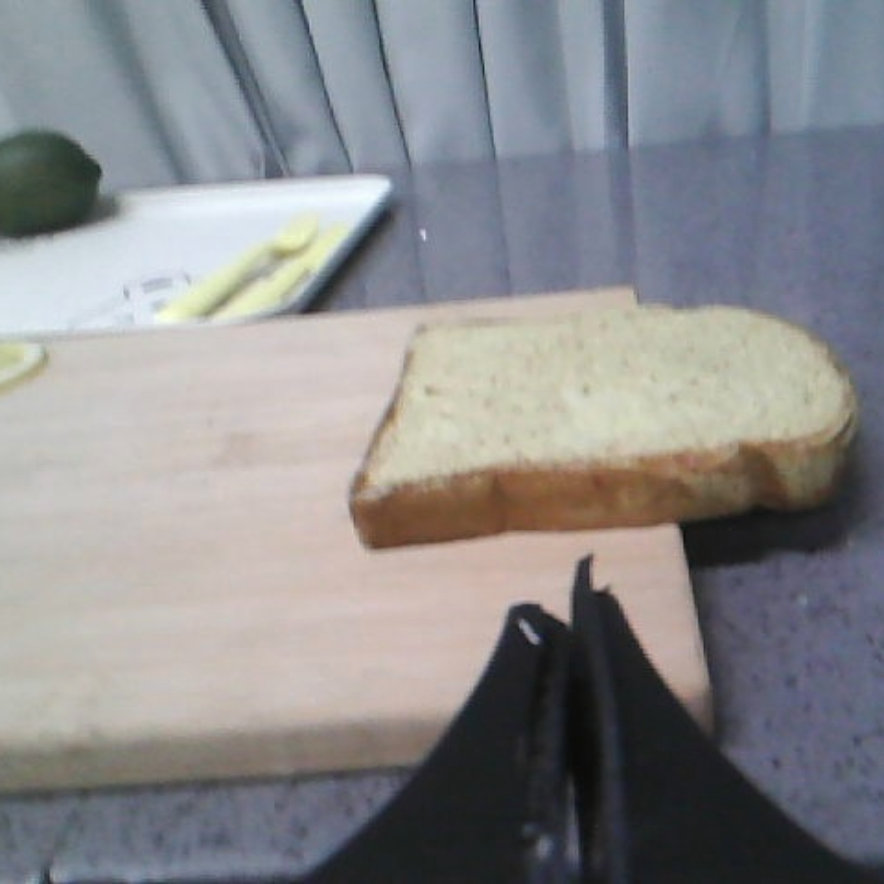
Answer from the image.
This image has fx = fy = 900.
> Lateral shift needed to align the end effector with the bamboo cutting board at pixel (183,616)? Answer in a sentence.
The off-center distance of the bamboo cutting board from the gripper centerline is 9.6 centimeters to the left.
> What's the distance to the bread from the camera position? Answer in a sentence.
From the lens, the bread is about 26.4 centimeters away.
> Along the gripper's axis, how far is the bamboo cutting board ahead of the jaws? Answer in a sentence.
Looking down the gripper's axis, the fingertips are behind the bamboo cutting board by 10.0 centimeters.
